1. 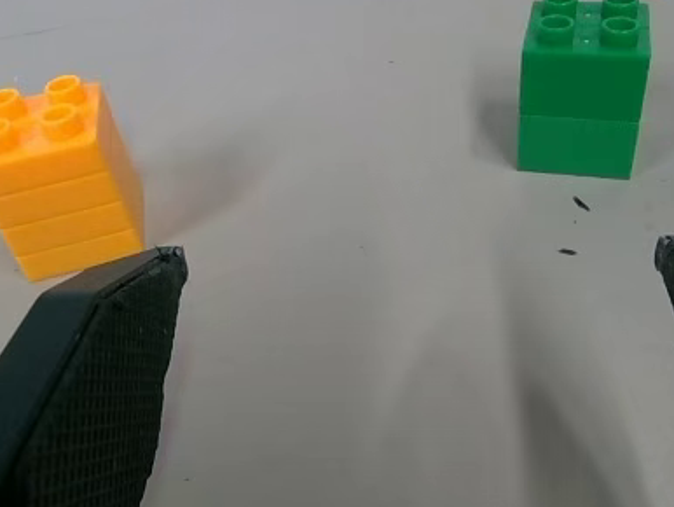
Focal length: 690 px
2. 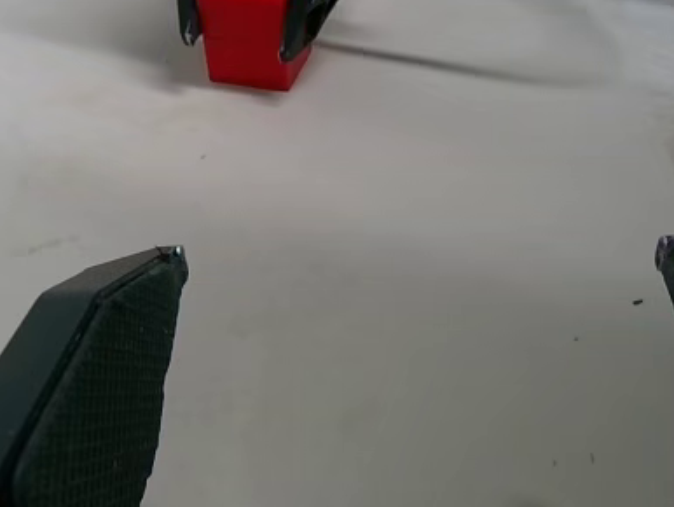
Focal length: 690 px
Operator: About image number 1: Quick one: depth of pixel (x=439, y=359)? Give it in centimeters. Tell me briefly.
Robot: Approximately 14.6 centimeters.
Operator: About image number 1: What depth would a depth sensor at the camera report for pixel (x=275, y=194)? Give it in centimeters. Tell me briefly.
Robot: Looks like 19.3 centimeters.
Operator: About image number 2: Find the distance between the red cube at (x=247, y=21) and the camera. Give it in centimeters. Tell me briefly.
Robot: Depth: 23.6 centimeters.
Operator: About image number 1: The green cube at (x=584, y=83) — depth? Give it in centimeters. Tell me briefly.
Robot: The green cube at (x=584, y=83) sits about 16.4 centimeters away.
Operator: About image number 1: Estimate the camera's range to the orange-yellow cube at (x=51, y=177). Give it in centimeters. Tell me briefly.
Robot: The depth is 16.1 centimeters.
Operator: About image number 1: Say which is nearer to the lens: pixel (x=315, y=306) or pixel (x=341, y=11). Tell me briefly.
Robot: Closer: pixel (x=315, y=306)
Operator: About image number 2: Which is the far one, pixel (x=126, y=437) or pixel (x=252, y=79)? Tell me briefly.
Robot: Probably pixel (x=252, y=79).
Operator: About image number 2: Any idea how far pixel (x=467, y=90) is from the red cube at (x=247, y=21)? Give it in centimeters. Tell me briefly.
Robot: Best guess: 8.5 centimeters.
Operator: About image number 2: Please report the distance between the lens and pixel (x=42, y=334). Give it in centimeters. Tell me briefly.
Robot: Maybe 7.2 centimeters.
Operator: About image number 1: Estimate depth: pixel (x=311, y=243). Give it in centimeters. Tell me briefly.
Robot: Somewhere near 17.7 centimeters.
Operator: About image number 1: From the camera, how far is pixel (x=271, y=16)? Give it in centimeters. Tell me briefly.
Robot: I'd say 27.9 centimeters.
